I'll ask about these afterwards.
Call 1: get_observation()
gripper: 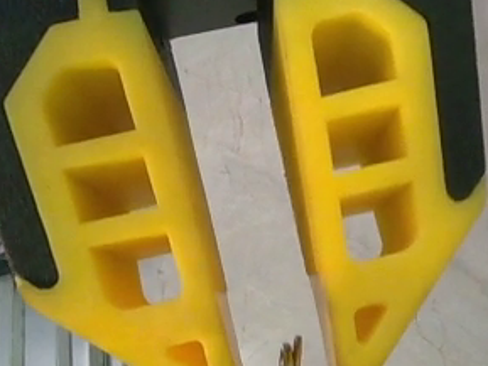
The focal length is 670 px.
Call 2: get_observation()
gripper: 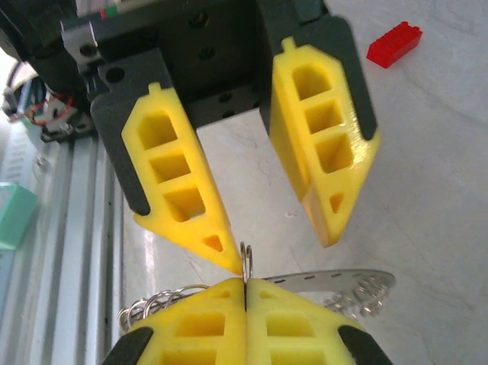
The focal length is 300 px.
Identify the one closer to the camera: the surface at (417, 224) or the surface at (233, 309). The surface at (233, 309).
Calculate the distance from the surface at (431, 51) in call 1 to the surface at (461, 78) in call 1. ~0.6 cm.
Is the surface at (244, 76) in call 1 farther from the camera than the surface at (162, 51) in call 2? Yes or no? Yes.
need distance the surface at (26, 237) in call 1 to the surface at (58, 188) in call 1 ~0.8 cm.
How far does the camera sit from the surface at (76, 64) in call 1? ~8.8 cm.
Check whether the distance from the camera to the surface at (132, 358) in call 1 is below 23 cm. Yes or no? Yes.
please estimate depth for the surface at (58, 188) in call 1 ~9.1 cm.
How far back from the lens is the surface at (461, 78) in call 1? ~9.1 cm.
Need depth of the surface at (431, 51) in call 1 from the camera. ~9.0 cm.
